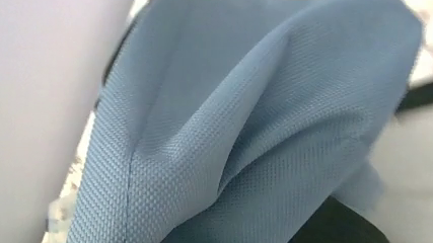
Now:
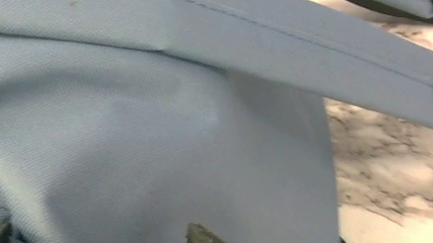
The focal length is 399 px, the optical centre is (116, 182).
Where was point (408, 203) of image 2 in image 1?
out of view
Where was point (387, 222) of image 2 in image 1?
out of view
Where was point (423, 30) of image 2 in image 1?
out of view
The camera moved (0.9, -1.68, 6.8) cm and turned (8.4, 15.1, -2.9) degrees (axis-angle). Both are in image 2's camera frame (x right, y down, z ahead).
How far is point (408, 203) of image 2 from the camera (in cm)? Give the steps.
Same point in image 1: out of view, so can't triangulate
Depth by eye ≈ 28.9 cm
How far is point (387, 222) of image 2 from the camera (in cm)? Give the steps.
Same point in image 1: out of view, so can't triangulate
Depth by eye ≈ 29.3 cm
